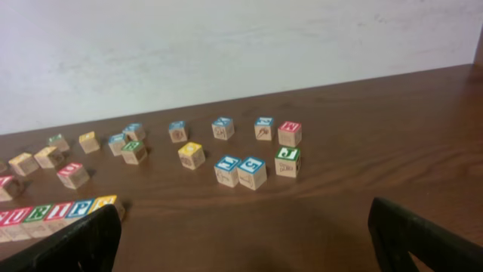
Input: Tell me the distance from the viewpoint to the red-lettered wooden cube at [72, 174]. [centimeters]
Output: ~39.3cm
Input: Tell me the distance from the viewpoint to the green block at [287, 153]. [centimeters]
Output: ~34.6cm
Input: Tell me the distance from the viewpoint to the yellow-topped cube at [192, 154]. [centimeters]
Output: ~38.4cm
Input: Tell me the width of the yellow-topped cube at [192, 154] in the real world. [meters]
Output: ~0.039m
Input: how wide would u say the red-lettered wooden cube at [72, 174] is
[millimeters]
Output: ~40mm
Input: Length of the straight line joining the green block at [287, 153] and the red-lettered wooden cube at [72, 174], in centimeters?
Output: ~34.3cm
